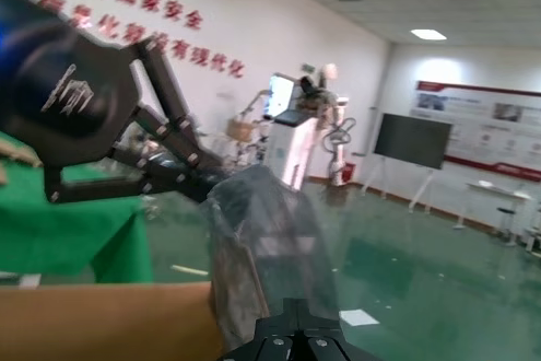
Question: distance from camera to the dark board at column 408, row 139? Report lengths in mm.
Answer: It's roughly 7321 mm from the lens.

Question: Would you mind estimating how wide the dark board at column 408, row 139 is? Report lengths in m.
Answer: I'd say 0.751 m.

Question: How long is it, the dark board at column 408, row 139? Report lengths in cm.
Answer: My estimate is 117.9 cm.

